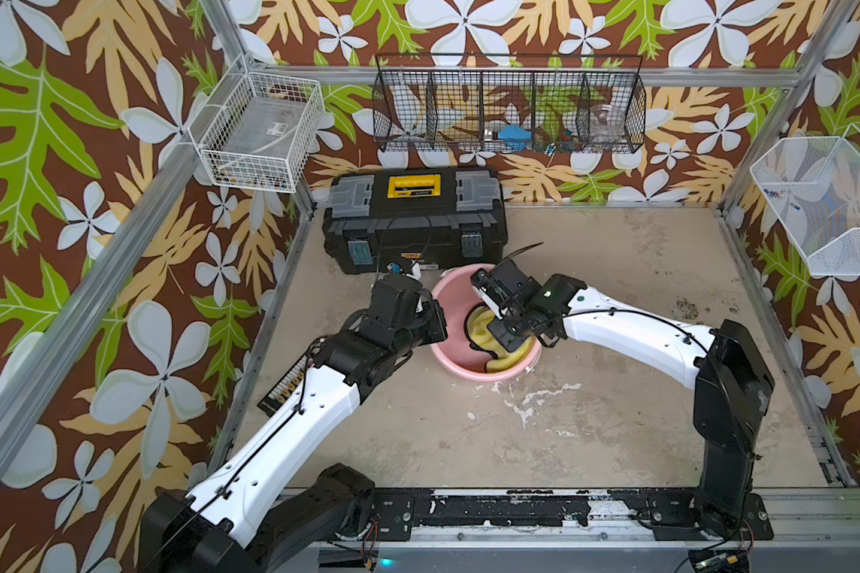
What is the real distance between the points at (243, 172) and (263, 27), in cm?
32.8
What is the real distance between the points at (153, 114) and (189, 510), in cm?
60.8
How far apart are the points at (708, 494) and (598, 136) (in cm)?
71.5
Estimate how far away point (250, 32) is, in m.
0.897
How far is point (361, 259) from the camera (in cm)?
99.7
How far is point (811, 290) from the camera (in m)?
0.934
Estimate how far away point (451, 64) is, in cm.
94.7
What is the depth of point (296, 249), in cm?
119.9
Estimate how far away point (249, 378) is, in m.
0.964
